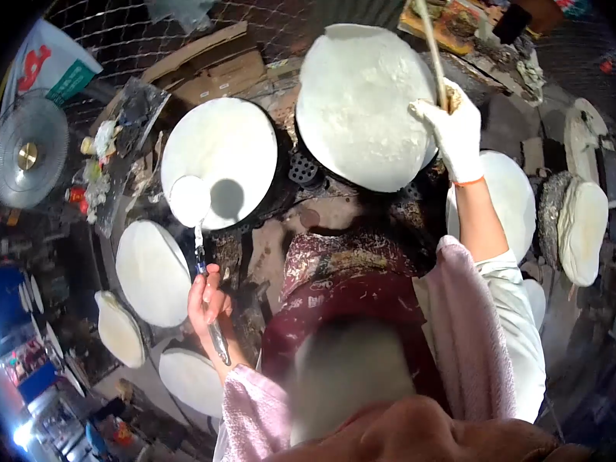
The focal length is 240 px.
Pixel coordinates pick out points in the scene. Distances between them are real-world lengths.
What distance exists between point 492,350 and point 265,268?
4.466ft

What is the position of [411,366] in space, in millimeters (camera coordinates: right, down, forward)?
(97, 127, 181)

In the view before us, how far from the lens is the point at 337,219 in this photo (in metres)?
1.38

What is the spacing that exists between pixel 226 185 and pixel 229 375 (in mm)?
493

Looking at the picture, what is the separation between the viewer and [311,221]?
138.8 cm

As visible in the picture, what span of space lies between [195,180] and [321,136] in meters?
0.31

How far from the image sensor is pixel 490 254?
0.29 m

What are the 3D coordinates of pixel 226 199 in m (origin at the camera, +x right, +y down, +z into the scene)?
(-0.218, -0.087, 0.610)

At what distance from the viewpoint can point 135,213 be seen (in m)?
1.09

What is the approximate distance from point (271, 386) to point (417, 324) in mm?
168

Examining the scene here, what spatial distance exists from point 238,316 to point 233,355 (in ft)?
2.50

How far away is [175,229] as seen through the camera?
61.9 centimetres

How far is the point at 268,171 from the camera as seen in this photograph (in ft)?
1.98

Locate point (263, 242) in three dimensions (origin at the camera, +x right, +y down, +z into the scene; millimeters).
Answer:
(-266, 69, 1415)

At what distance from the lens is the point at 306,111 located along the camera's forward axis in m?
0.54

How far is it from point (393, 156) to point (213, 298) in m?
0.38

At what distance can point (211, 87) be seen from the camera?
4.190 ft

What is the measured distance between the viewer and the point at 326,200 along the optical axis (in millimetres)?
1375
